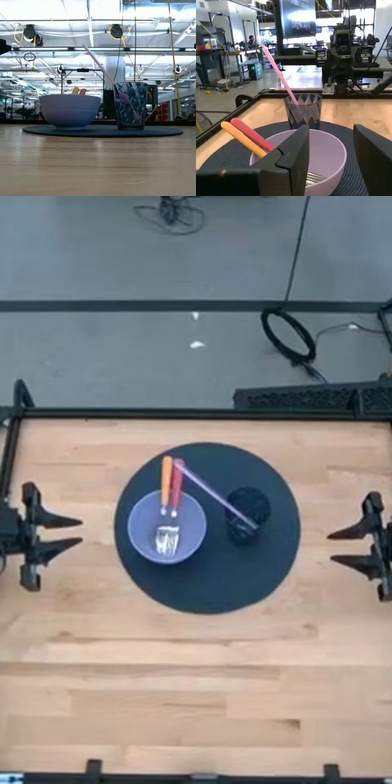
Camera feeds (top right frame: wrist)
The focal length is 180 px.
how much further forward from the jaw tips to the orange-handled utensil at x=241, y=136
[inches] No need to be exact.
5 in

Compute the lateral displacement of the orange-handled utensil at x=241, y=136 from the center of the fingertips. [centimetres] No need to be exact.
12 cm to the left

